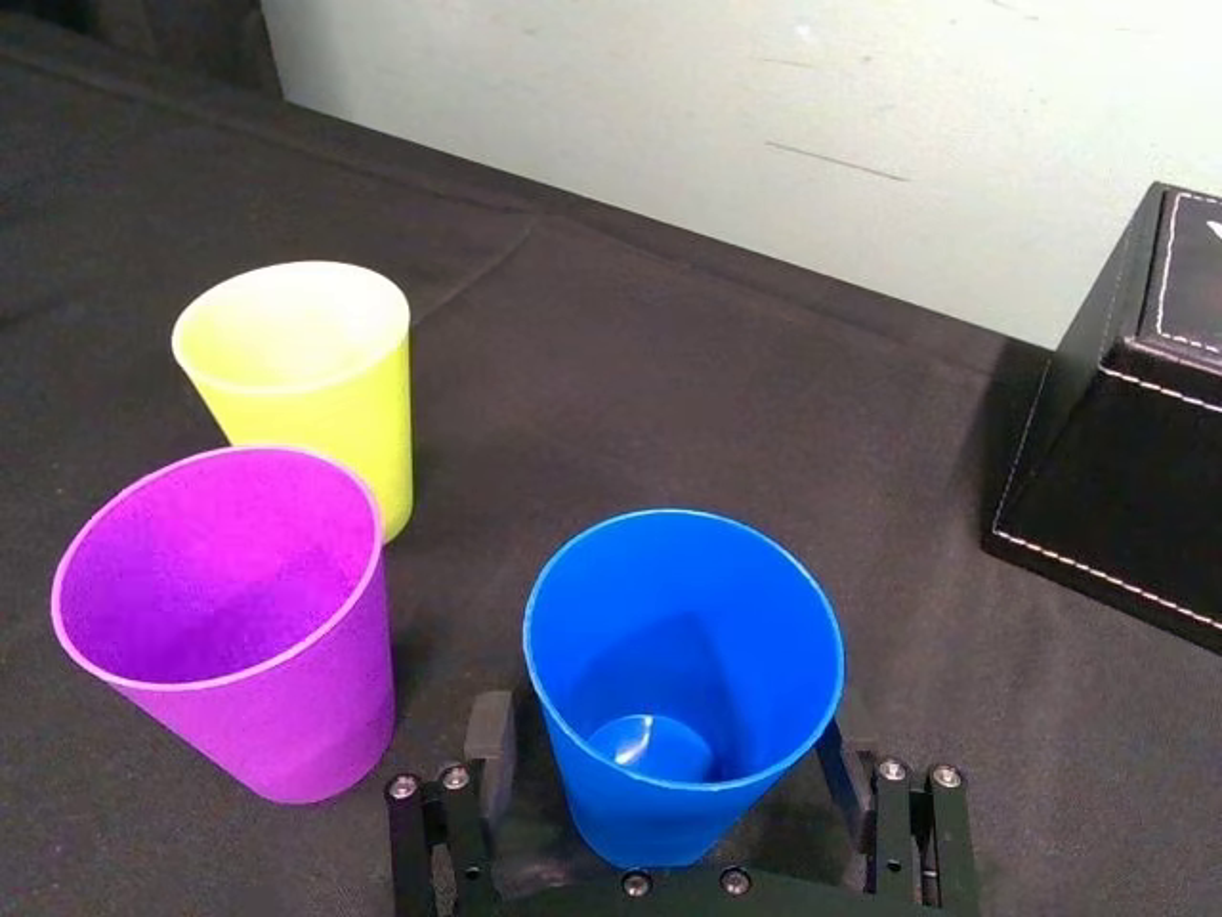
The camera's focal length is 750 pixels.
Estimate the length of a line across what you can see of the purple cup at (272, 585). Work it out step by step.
Actual size ≈ 6.3 cm
Endpoints: (169, 728), (352, 474)
Apparent size = √((352 - 169)² + (728 - 474)²) = 313 px
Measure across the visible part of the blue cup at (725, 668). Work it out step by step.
Actual size ≈ 6.2 cm
Endpoints: (546, 722), (839, 635)
Apparent size = √((839 - 546)² + (722 - 635)²) = 306 px
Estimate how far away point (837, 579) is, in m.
0.262
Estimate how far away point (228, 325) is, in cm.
22.2
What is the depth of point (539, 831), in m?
0.198
